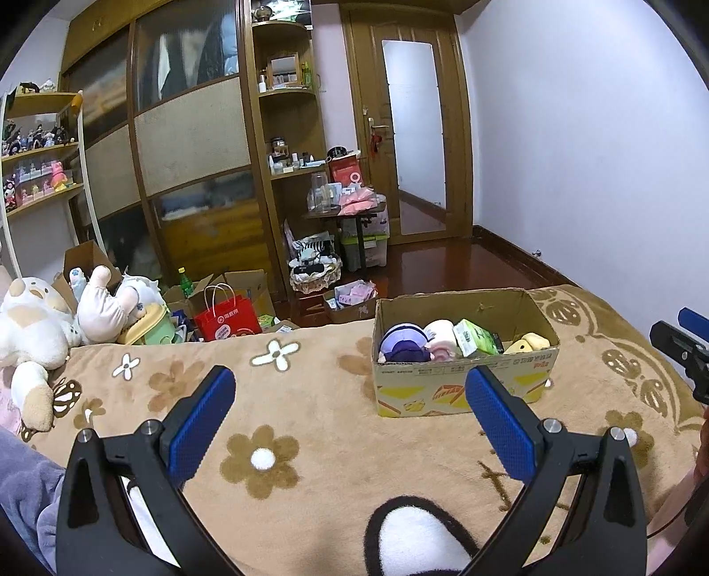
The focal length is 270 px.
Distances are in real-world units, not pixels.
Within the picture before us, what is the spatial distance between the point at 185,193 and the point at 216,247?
0.37m

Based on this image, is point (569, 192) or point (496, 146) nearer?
point (569, 192)

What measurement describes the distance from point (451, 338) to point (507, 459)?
0.30 metres

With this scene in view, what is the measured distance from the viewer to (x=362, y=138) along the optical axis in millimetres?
1687

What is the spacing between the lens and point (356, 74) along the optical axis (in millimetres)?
1468

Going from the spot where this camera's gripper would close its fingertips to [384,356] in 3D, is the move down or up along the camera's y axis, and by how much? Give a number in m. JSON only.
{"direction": "down", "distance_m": 0.049}

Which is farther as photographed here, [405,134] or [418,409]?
[405,134]

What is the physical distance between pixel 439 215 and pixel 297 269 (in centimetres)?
135.7

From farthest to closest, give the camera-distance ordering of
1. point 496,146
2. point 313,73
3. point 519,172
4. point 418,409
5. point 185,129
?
point 496,146 > point 519,172 > point 313,73 > point 185,129 > point 418,409

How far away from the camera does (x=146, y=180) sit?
42.07 inches

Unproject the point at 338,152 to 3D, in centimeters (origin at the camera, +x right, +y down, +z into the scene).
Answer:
(-7.5, -88.9, 161.9)

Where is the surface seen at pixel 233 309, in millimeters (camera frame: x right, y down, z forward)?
(-446, 78, 977)

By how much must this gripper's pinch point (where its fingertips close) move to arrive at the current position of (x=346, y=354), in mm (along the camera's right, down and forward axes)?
(-6, 79, 340)

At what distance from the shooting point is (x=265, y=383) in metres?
0.43

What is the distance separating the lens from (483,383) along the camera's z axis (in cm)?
9.0

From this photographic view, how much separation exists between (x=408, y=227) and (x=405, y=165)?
512 millimetres

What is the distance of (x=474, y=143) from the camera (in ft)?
5.93

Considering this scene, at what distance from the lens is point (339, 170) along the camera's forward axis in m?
1.64

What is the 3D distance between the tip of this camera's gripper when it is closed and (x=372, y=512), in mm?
234

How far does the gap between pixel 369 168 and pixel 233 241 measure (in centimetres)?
106.2

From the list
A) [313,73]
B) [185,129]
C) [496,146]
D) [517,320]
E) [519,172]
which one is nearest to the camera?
[517,320]

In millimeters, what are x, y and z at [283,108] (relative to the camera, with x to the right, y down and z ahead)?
(-370, -1005, 1246)

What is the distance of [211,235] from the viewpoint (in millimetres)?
1367

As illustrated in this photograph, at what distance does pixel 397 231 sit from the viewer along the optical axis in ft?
6.92

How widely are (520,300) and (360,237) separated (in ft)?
3.55

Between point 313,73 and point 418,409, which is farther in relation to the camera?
point 313,73

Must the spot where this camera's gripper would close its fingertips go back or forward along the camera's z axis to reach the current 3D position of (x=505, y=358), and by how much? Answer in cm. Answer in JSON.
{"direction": "forward", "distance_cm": 13.6}
